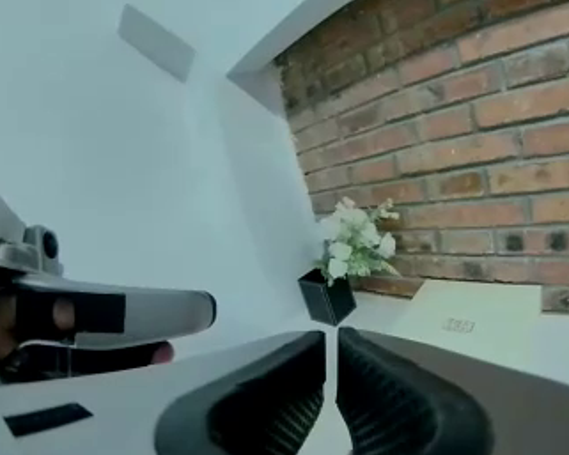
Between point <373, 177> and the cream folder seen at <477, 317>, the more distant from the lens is point <373, 177>.
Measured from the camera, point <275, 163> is 738 mm away.
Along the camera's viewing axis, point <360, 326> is 603 mm out.
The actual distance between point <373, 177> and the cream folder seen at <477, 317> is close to 367 mm.
